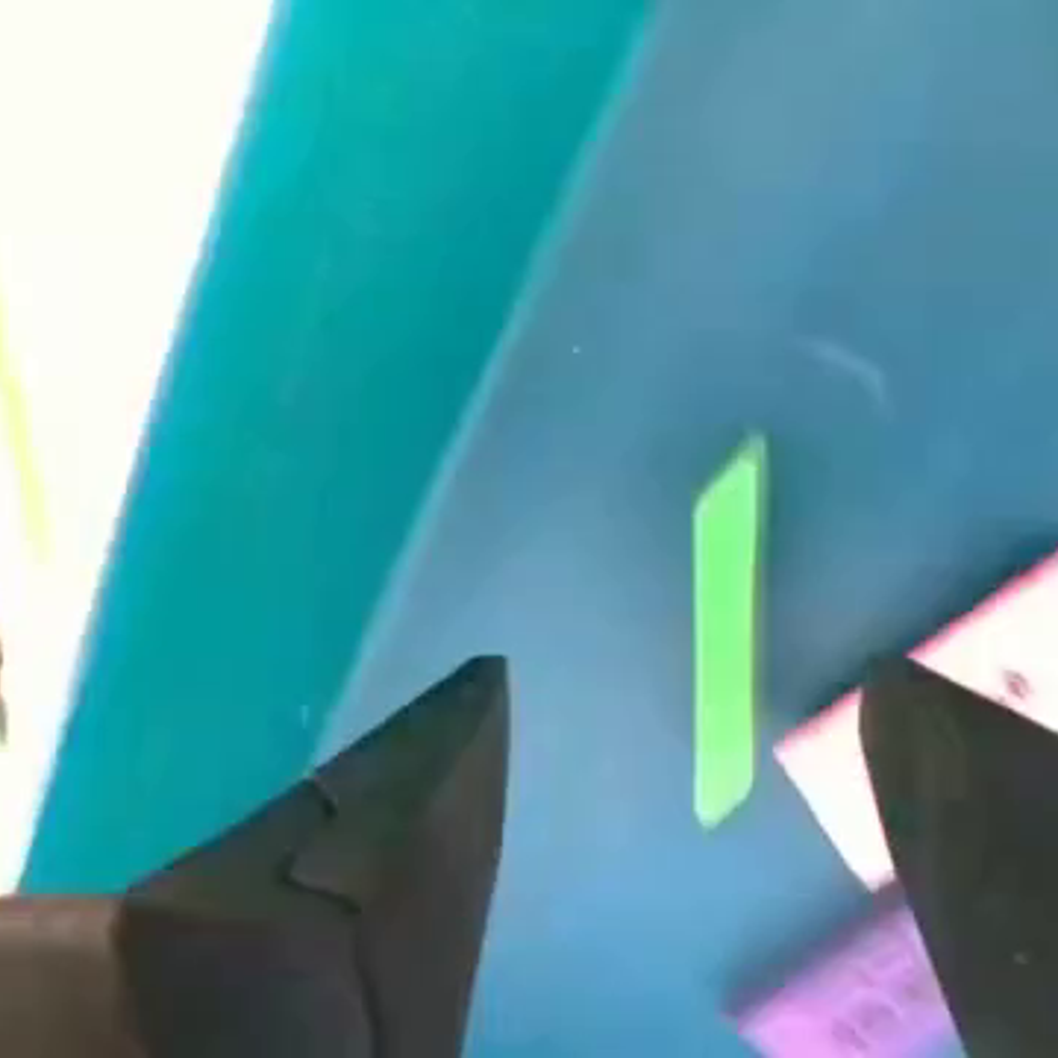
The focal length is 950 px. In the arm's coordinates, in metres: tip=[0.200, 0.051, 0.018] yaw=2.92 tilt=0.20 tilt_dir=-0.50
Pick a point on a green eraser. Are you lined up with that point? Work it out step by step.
Green eraser: at (730, 630)
Spot straight below the gripper: (703, 655)
Error right in the picture ≈ 0.003 m
Error up in the picture ≈ 0.004 m
Picture right, in the arm's axes = (cos(yaw), sin(yaw)) = (cos(2.92), sin(2.92)) = (-0.976, 0.220)
Picture up, in the arm's axes = (-sin(yaw), cos(yaw)) = (-0.220, -0.976)
Move = error right × picture right + error up × picture up = 0.003 × (-0.976, 0.220) + 0.004 × (-0.220, -0.976) = (-0.004, -0.003) m
Target = tip + move = (0.200, 0.051) + (-0.004, -0.003) = (0.196, 0.048) m
Length of the move = √((-0.004)² + (-0.003)²) = 0.005 m
Lined up (within 0.02 m)? 0.005 < 0.02, so yes
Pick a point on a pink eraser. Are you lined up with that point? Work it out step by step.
Pink eraser: at (1033, 683)
Spot straight below the gripper: (703, 655)
Error right in the picture ≈ 0.041 m
Error up in the picture ≈ -0.002 m
Picture right, in the arm's axes = (cos(yaw), sin(yaw)) = (cos(2.92), sin(2.92)) = (-0.976, 0.220)
Picture up, in the arm's axes = (-sin(yaw), cos(yaw)) = (-0.220, -0.976)
Move = error right × picture right + error up × picture up = 0.041 × (-0.976, 0.220) + (-0.002) × (-0.220, -0.976) = (-0.040, 0.011) m
Target = tip + move = (0.200, 0.051) + (-0.040, 0.011) = (0.160, 0.062) m
Length of the move = √((-0.040)² + 0.011²) = 0.041 m
Lined up (within 0.02 m)? 0.041 ≥ 0.02, so no
